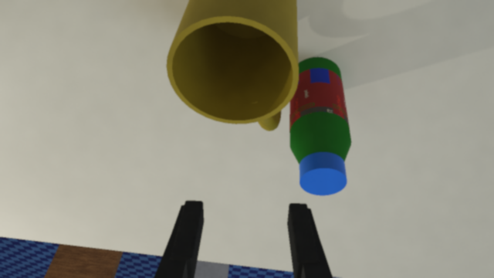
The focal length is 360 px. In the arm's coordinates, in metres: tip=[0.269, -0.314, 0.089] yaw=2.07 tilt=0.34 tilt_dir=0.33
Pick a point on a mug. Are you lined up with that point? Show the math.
Mug: at (236, 59)
Spot straight below the gripper: (266, 2)
Error right in the picture ≈ -0.018 m
Error up in the picture ≈ -0.029 m
Picture right, in the arm's axes = (cos(yaw), sin(yaw)) = (cos(2.07), sin(2.07)) = (-0.479, 0.878)
Picture up, in the arm's axes = (-sin(yaw), cos(yaw)) = (-0.878, -0.479)
Move = error right × picture right + error up × picture up = -0.018 × (-0.479, 0.878) + (-0.029) × (-0.878, -0.479) = (0.034, -0.002) m
Target = tip + move = (0.269, -0.314) + (0.034, -0.002) = (0.303, -0.316) m
Length of the move = √(0.034² + (-0.002)²) = 0.034 m
Lined up (within 0.02 m)? 0.034 ≥ 0.02, so no
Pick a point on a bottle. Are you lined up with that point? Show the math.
Bottle: at (319, 127)
Spot straight below the gripper: (266, 2)
Error right in the picture ≈ 0.042 m
Error up in the picture ≈ -0.047 m
Picture right, in the arm's axes = (cos(yaw), sin(yaw)) = (cos(2.07), sin(2.07)) = (-0.479, 0.878)
Picture up, in the arm's axes = (-sin(yaw), cos(yaw)) = (-0.878, -0.479)
Move = error right × picture right + error up × picture up = 0.042 × (-0.479, 0.878) + (-0.047) × (-0.878, -0.479) = (0.021, 0.059) m
Target = tip + move = (0.269, -0.314) + (0.021, 0.059) = (0.290, -0.255) m
Length of the move = √(0.021² + 0.059²) = 0.063 m
Lined up (within 0.02 m)? 0.063 ≥ 0.02, so no
